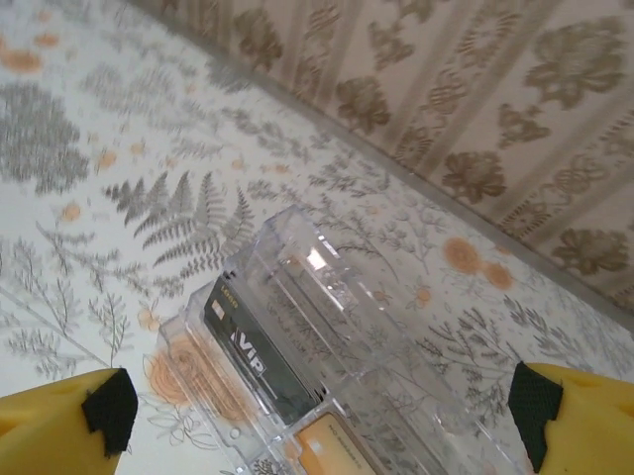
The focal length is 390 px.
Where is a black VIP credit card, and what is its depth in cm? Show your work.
Position in the image: (259, 360)
Endpoints: (213, 289), (302, 416)
Span in the image = sqrt((302 - 213)^2 + (416 - 289)^2) = 155 px
Real span: about 8.9 cm
Distance from the camera = focal length * real span / span in the image = 390 * 8.9 / 155 = 22.4 cm
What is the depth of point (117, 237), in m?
0.300
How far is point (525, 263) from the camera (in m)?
0.393
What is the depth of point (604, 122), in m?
0.308
